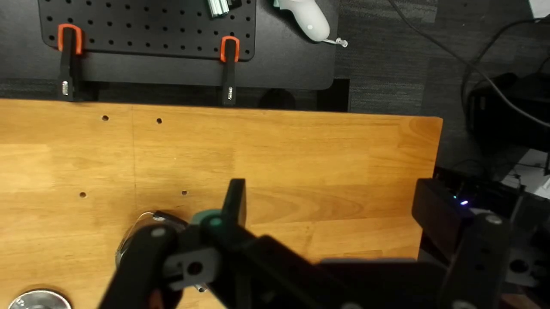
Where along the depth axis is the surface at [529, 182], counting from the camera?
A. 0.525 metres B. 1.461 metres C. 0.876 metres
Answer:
B
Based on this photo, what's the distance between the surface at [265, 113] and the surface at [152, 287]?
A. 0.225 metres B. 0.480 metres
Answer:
B
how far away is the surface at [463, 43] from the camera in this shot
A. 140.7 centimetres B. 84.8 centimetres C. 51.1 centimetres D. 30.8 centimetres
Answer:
A
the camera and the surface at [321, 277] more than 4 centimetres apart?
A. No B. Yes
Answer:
B
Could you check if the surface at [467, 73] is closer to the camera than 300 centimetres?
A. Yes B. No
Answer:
A
